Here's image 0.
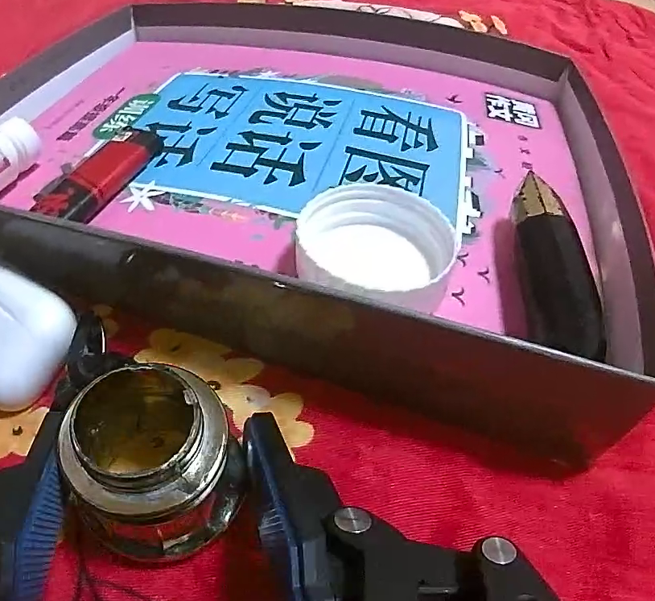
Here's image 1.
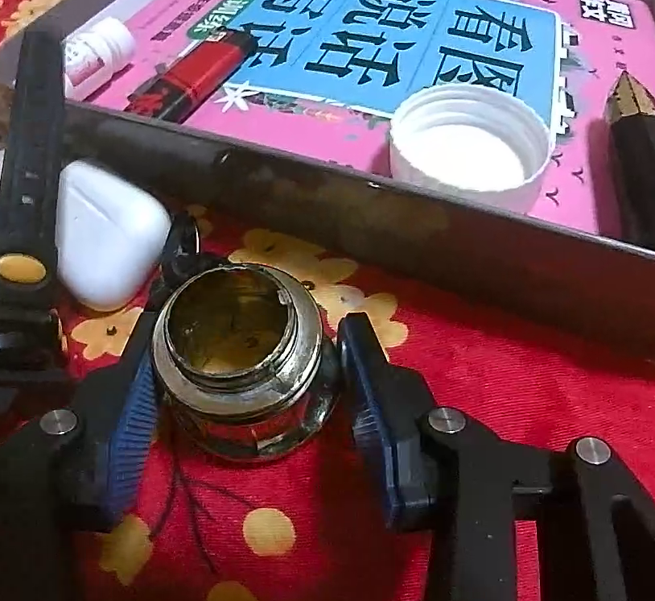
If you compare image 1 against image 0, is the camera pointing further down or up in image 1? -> down
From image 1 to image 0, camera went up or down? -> up
